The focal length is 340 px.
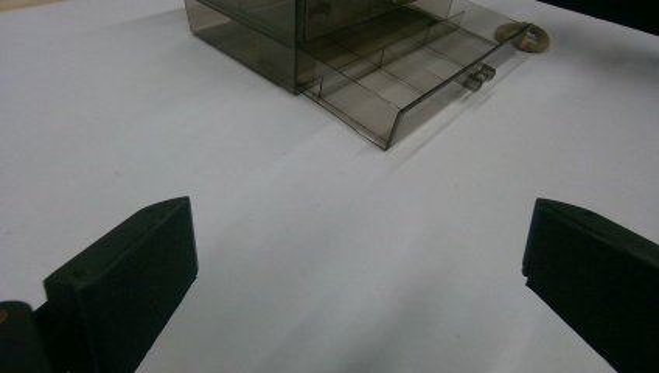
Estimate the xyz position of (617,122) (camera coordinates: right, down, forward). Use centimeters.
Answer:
(23.8, -5.4, 27.7)

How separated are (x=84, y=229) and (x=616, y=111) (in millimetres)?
396

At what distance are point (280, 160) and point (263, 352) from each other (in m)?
0.109

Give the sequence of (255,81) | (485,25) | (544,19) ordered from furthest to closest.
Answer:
(544,19) → (485,25) → (255,81)

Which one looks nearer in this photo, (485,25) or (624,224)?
(624,224)

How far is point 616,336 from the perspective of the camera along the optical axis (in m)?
0.067

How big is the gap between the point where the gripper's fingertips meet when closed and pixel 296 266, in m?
0.061

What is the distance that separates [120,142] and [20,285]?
9.2cm

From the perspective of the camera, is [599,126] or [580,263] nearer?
[580,263]

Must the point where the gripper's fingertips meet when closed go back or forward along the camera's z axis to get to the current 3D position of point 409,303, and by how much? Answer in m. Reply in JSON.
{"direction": "forward", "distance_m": 0.040}

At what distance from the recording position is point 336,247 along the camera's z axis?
169 mm

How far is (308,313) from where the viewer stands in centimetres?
14.6

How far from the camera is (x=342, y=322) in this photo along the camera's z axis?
0.476ft

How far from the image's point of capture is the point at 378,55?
0.307 metres

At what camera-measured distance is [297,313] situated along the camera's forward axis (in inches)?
5.73

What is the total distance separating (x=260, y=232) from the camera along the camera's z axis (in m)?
0.171

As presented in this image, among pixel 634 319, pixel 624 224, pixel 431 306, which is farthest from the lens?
pixel 624 224

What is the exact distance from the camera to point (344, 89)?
229 mm

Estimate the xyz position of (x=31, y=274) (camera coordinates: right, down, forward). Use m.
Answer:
(-0.129, 0.038, 0.145)

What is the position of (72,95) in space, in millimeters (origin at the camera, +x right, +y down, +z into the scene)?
(-175, -62, 227)

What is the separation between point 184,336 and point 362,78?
223mm

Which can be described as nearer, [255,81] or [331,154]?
[331,154]

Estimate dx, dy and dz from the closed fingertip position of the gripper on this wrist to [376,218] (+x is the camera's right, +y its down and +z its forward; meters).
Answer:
(0.016, 0.010, 0.071)

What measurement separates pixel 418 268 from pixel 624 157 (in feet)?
0.650

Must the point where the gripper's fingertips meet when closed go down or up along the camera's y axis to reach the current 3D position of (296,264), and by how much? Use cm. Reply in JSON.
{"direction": "down", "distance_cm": 3.0}

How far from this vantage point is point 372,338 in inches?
5.58

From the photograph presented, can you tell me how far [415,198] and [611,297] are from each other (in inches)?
5.18
